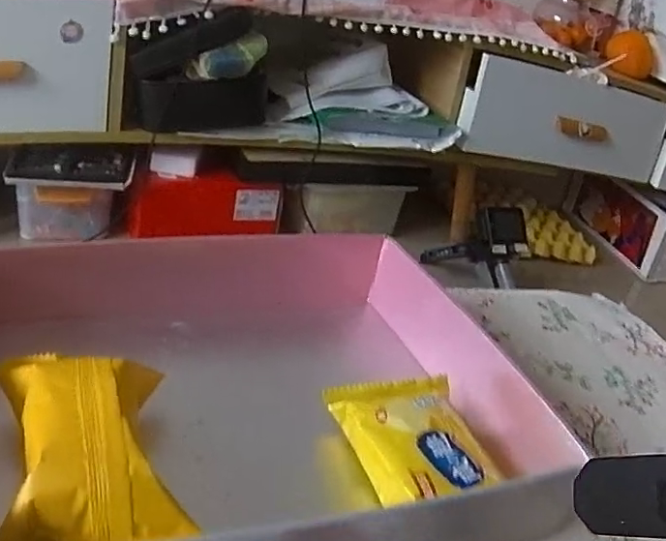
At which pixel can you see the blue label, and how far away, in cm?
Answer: (454, 460), 29.9 cm
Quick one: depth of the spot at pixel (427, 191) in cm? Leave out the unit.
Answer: 146.2
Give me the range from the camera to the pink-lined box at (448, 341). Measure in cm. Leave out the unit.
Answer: 38.4
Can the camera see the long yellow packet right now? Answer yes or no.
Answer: Yes
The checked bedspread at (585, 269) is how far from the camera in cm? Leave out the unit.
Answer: Not found
